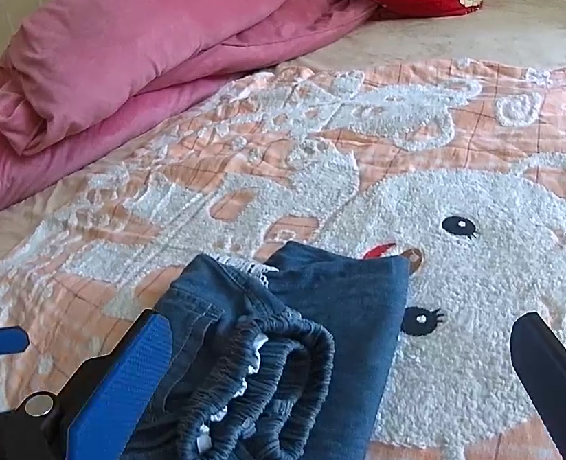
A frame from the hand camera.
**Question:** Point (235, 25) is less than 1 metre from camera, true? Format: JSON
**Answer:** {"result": true}

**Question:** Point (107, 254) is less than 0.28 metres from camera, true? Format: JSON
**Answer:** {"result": false}

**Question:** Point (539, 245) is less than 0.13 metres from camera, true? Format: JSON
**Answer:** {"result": false}

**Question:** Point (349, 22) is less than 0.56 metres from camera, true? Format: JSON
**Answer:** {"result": false}

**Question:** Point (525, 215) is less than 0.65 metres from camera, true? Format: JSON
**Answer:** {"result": true}

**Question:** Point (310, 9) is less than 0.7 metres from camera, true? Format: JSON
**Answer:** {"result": false}

